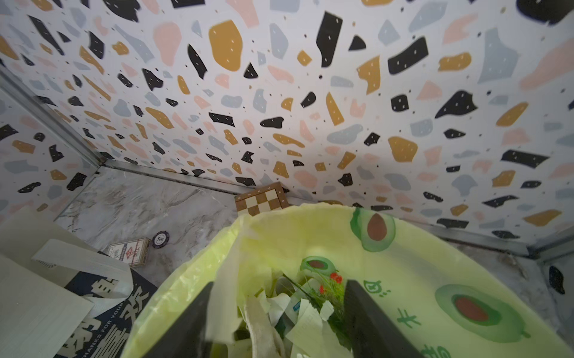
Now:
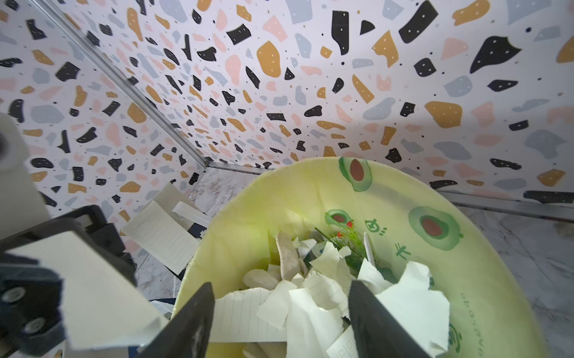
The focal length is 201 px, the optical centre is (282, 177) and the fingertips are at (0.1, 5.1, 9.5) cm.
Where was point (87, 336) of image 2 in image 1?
out of view
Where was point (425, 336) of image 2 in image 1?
out of view
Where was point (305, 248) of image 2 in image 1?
[278, 311]
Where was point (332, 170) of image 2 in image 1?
[337, 221]
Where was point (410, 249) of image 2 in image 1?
[421, 320]
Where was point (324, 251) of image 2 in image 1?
[300, 311]
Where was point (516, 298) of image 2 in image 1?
out of view
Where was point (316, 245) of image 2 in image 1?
[289, 303]
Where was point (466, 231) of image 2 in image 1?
[534, 330]
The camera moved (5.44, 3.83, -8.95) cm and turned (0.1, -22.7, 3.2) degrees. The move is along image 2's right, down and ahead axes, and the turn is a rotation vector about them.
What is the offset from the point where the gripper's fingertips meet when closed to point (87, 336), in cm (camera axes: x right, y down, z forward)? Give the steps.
Same point in image 1: out of view, so can't triangulate
Estimated depth ≈ 7.8 cm
Right of the camera ≈ -7.6 cm
Down from the camera ≈ 5.8 cm
Offset = (right, down, depth) − fingertips = (-7.6, 5.8, 7.8) − (0.1, 5.1, 9.5) = (-7.7, 0.7, -1.7) cm
Is that point where the fingertips would close? no
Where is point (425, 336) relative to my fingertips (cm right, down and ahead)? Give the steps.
Same point in image 1: out of view, so can't triangulate
Estimated depth ≈ 16.8 cm
Right of the camera ≈ 12.0 cm
Down from the camera ≈ 12.4 cm
Offset = (right, down, depth) − fingertips = (12.0, 12.4, 16.8) − (0.1, 5.1, 9.5) = (11.9, 7.3, 7.3) cm
Is that point where the fingertips would close? no
